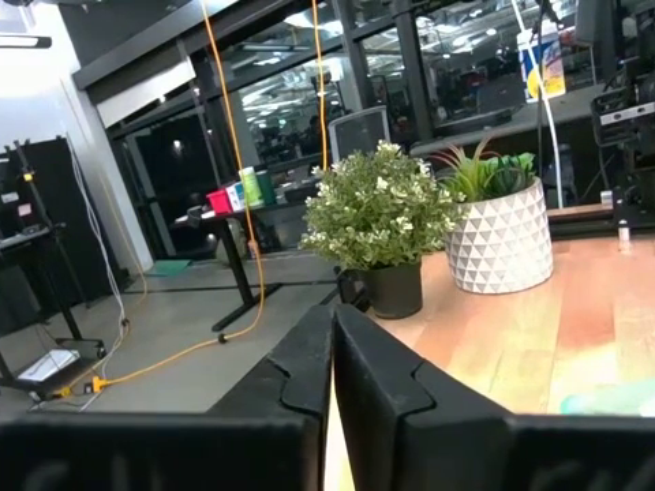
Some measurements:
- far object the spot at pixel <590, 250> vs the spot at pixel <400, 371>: spot at pixel <590, 250>
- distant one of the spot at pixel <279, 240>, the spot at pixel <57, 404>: spot at pixel <279, 240>
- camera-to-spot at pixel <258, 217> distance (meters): 2.6
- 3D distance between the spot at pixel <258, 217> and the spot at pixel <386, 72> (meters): 1.6
